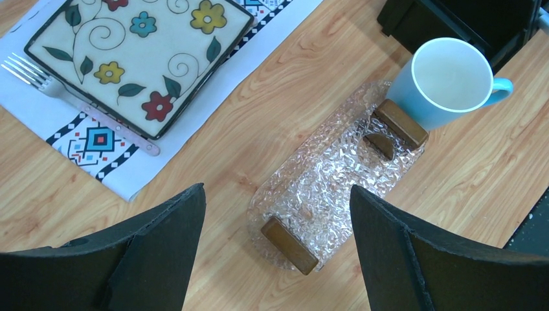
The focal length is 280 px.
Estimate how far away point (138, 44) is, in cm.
36.5
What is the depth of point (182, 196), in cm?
12.0
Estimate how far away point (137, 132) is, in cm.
33.4
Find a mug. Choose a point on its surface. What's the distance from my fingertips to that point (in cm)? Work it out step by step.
Where the fingertips would meet: at (276, 191), depth ≈ 14.9 cm
Mug: at (445, 84), depth ≈ 32.1 cm
Ahead = object depth − fingertip depth = 32.1 − 14.9 = 17.2 cm
Right of the fingertips ≈ 19.3 cm
Down from the fingertips ≈ -10.3 cm
Total distance = √(ahead² + right² + down²) = √(17.2² + 19.3² + (-10.3)²) = 27.8 cm
